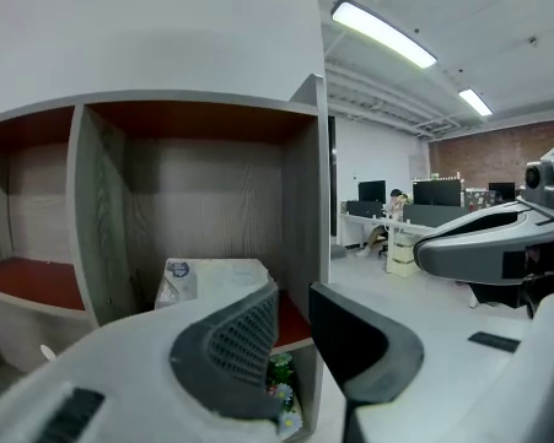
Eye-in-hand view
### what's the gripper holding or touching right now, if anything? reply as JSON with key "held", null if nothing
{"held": null}

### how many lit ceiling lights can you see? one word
Two

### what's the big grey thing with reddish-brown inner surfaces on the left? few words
a shelving unit

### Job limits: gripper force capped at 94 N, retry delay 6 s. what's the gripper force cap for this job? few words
94 N

### Give me the range from the camera to the grey upright side panel near (x=310, y=189). I need it in meters. Tell me briefly.
Approximately 0.21m.

### Of the spot at (x=448, y=166) and the spot at (x=394, y=91), which one is farther from the camera? Tell me briefly.
Looks like the spot at (x=448, y=166).

